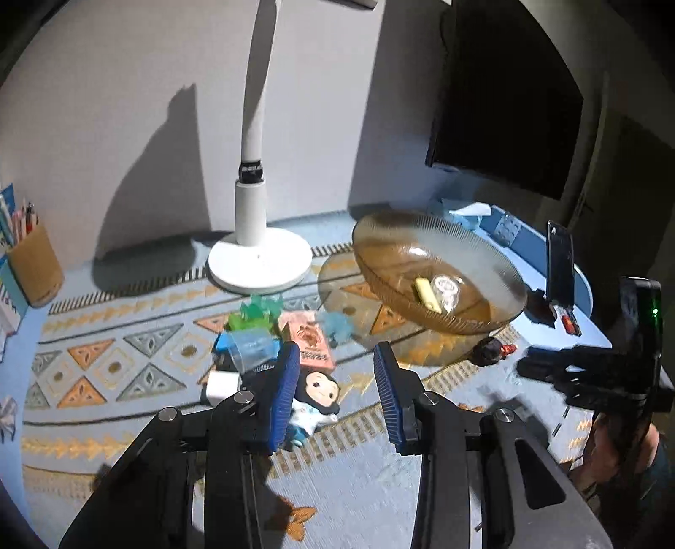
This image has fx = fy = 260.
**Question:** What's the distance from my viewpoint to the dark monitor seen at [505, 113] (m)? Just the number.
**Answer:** 0.386

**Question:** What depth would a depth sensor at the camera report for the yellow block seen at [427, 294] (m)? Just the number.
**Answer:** 0.351

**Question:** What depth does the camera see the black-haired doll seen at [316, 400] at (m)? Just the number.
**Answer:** 0.198

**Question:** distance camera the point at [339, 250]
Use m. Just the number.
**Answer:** 0.434

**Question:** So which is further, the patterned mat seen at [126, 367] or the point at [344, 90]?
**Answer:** point at [344, 90]

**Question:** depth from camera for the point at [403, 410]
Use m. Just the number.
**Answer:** 0.078

